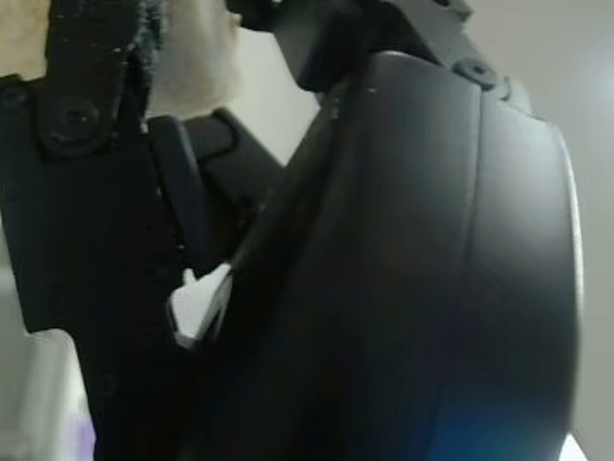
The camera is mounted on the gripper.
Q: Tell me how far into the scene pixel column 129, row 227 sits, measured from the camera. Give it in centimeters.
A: Approx. 7.3 cm
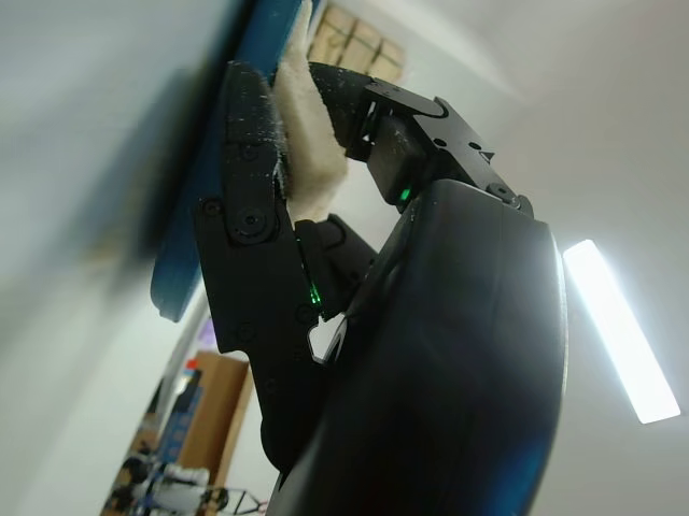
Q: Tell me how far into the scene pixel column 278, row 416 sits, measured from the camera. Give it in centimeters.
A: Approx. 6.9 cm
